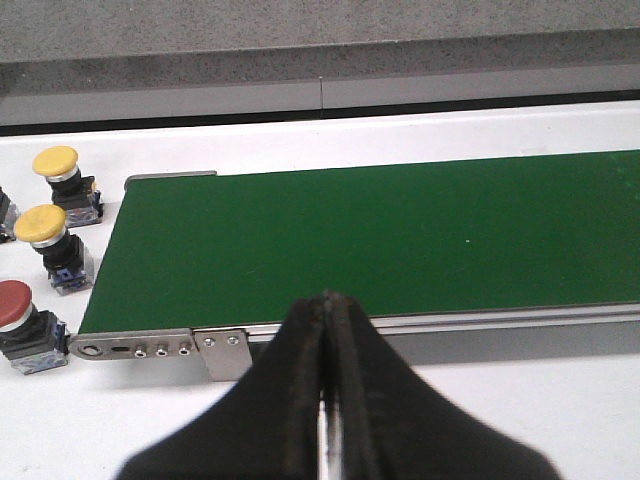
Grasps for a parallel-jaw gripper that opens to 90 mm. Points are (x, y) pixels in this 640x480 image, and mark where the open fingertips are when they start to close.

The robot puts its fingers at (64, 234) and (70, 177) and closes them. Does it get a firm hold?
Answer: No

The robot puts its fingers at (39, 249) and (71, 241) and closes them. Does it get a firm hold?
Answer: No

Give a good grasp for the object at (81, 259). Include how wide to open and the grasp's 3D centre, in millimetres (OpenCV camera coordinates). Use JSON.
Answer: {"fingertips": [[19, 265], [89, 226]], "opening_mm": 59, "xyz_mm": [-218, 23, 407]}

